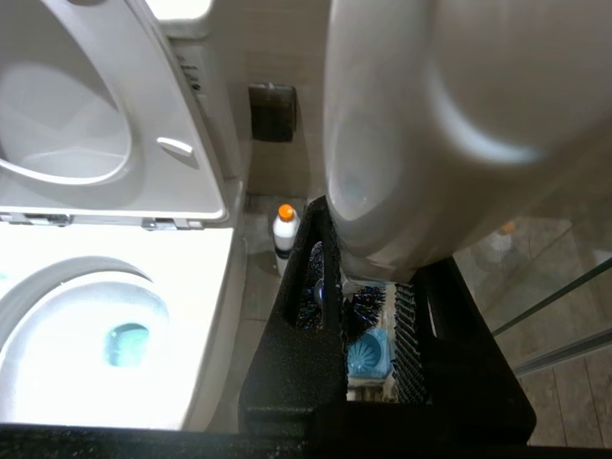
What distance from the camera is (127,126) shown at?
503 millimetres

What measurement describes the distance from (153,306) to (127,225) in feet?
0.487

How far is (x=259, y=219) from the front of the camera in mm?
1177

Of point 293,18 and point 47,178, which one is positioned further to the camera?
point 293,18

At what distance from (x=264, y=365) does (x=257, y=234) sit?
3.559 feet

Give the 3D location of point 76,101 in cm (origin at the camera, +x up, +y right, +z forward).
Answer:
(15.8, -28.1, 51.9)

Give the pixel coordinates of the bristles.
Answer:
(361, 306)

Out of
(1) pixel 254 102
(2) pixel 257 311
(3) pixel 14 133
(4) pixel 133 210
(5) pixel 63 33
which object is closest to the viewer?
(5) pixel 63 33

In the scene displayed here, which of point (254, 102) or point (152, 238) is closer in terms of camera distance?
point (152, 238)

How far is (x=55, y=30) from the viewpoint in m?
0.444

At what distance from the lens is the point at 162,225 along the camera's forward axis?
67.3cm

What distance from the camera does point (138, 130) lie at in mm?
514

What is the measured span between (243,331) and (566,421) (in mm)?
782

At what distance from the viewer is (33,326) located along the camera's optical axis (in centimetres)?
70.3

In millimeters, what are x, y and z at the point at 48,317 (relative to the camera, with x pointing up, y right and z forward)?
(-150, -436, 720)

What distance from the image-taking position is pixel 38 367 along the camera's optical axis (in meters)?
0.709

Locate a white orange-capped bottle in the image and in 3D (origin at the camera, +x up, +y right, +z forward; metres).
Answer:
(285,232), at (-0.005, -0.042, 0.885)

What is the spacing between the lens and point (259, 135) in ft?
2.949
